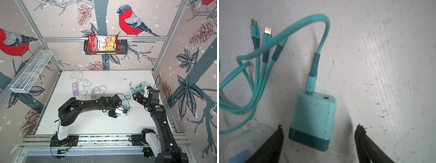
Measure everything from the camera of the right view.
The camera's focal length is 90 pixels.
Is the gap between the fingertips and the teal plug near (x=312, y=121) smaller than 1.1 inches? Yes.
